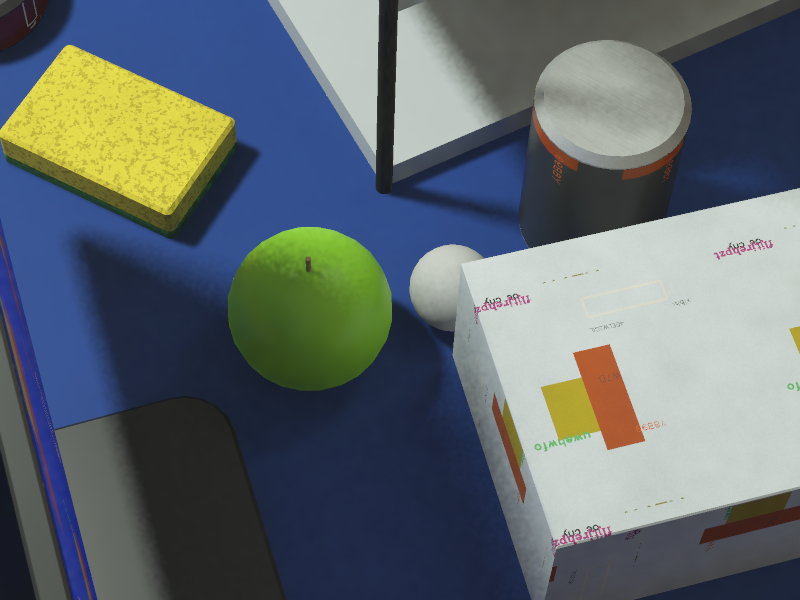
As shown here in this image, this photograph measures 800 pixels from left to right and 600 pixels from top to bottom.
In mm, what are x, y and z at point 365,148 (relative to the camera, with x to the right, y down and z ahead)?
(-18, -79, 1022)

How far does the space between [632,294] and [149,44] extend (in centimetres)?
32.8

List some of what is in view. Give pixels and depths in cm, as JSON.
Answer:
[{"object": "can", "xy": [602, 142], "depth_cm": 90.4}]

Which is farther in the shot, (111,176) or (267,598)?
(111,176)

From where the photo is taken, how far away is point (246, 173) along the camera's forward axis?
3.356 ft

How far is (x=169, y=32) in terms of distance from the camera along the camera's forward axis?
106.8 cm

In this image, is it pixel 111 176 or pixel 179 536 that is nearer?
pixel 179 536

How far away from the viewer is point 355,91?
1030 millimetres

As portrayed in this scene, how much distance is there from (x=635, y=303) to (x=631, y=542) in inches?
4.38

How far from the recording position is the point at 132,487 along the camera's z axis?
0.921 meters

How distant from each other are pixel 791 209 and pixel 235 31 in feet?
1.086

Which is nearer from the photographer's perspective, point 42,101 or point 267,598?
point 267,598

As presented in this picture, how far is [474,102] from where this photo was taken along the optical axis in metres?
1.028

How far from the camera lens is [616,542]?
838 millimetres

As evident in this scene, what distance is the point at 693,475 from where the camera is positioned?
0.843 m

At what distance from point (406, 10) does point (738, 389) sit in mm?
312

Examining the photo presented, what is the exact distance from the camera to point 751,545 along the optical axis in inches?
34.94

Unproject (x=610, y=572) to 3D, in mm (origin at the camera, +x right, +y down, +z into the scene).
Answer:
(93, 121, 868)
